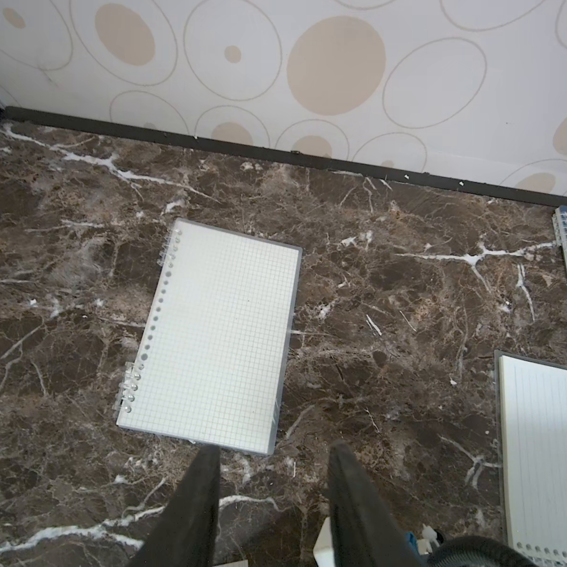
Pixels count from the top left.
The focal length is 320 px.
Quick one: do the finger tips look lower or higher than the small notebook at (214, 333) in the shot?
The finger tips are lower in the shot.
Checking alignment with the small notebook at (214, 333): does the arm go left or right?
Left, judging by the image.
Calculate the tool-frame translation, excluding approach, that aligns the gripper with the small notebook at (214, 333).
It's 61 mm left and 109 mm down.
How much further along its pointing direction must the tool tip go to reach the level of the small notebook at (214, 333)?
It's 215 mm.
